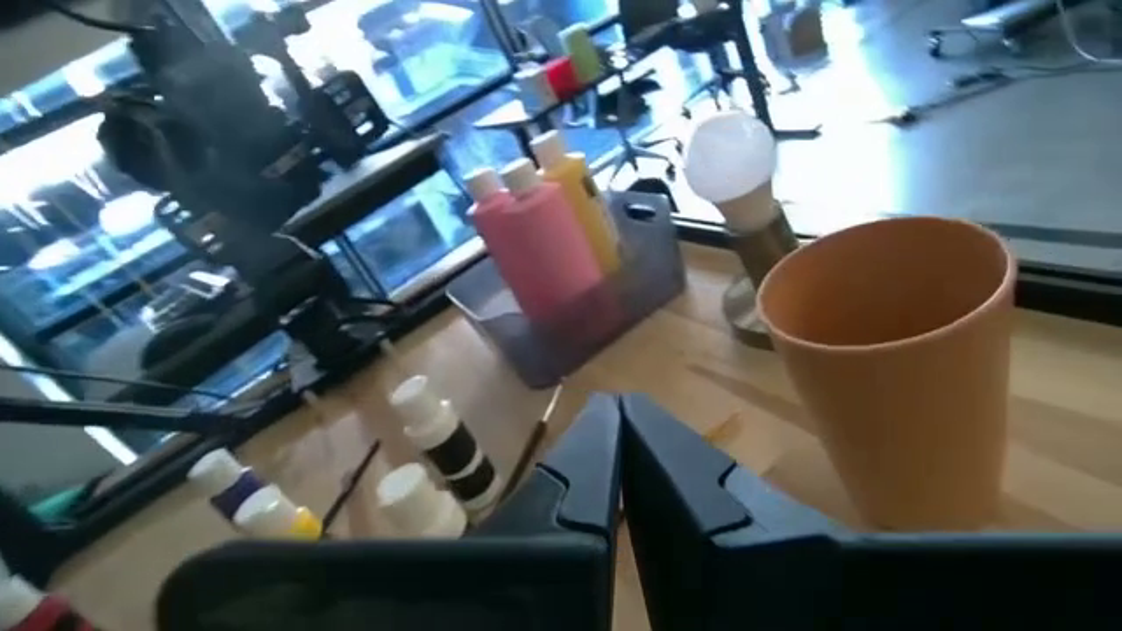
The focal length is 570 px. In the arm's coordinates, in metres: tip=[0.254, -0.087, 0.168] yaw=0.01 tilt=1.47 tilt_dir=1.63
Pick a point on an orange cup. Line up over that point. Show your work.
Orange cup: at (896, 360)
Going straight down, the gripper lands: below the image
Gap right in the image ≈ 0.069 m
Gap up in the image ≈ 0.065 m
Image right, in the arm's axes = (cos(yaw), sin(yaw)) = (cos(0.01), sin(0.01)) = (1.000, 0.010)
Image up, in the arm's axes = (-sin(yaw), cos(yaw)) = (-0.010, 1.000)
Move = gap right × image right + gap up × image up = 0.069 × (1.000, 0.010) + 0.065 × (-0.010, 1.000) = (0.068, 0.066) m
Goal = tip + move = (0.254, -0.087) + (0.068, 0.066) = (0.322, -0.021) m
Length of the move = √(0.068² + 0.066²) = 0.095 m
Lined up to begin with (within 0.02 m)? 0.095 ≥ 0.02, so no
